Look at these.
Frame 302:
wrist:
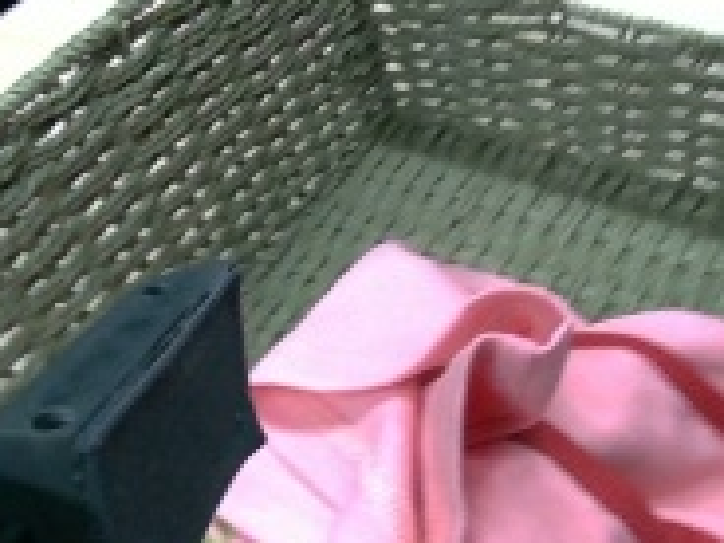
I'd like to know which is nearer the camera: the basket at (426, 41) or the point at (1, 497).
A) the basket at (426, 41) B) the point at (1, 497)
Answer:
B)
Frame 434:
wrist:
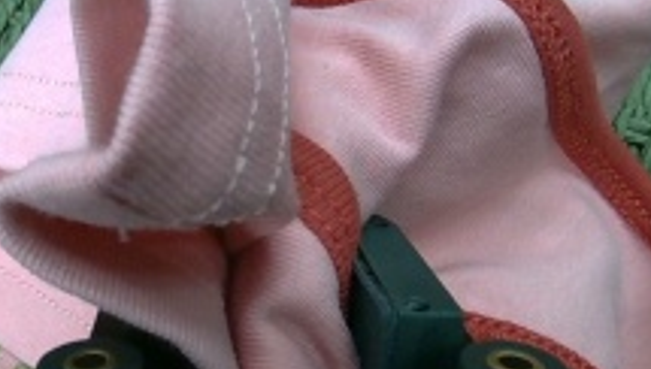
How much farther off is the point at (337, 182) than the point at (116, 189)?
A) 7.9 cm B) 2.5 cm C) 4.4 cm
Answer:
B)
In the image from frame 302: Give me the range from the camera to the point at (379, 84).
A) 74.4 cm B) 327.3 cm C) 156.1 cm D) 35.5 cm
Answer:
D)
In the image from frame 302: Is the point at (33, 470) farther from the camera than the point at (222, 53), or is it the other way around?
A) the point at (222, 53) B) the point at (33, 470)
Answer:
A)
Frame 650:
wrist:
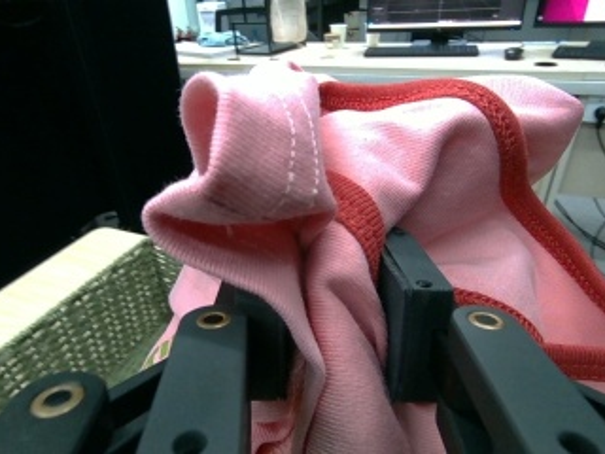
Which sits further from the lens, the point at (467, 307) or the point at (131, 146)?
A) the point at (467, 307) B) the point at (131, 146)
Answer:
B)
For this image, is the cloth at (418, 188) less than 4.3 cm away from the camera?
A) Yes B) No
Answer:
B)
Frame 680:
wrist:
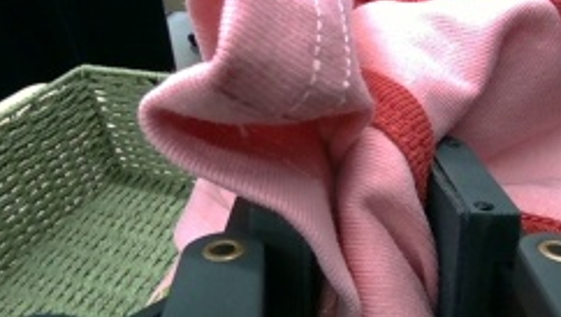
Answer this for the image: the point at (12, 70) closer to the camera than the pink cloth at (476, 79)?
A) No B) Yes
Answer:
A)
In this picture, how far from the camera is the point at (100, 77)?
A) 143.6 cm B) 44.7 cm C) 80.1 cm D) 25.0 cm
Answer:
B)
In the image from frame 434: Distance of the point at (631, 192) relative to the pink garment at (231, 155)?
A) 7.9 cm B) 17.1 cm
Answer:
A)
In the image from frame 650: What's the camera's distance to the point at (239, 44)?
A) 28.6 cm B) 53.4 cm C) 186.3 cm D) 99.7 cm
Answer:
C)
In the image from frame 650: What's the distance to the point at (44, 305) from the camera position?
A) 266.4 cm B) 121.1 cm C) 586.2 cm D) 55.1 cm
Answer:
D)
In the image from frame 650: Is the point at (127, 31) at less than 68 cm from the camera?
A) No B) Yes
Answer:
A)
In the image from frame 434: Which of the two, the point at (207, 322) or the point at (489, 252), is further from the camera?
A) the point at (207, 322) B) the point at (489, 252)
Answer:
B)
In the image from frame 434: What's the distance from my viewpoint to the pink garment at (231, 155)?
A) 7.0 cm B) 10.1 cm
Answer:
A)
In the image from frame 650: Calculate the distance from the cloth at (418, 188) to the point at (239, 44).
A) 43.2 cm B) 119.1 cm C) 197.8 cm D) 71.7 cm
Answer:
C)
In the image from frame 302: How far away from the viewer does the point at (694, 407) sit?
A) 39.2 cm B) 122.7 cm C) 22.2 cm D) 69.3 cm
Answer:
C)
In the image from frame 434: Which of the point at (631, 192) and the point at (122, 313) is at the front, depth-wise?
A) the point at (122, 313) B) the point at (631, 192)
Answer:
A)
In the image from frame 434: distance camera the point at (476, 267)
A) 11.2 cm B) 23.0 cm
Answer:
A)
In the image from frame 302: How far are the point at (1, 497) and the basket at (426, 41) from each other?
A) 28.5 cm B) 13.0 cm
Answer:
A)
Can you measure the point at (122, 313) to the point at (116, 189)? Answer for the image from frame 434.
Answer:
1.4 cm.
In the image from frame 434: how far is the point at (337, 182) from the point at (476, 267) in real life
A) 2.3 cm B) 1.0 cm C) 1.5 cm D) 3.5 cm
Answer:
D)
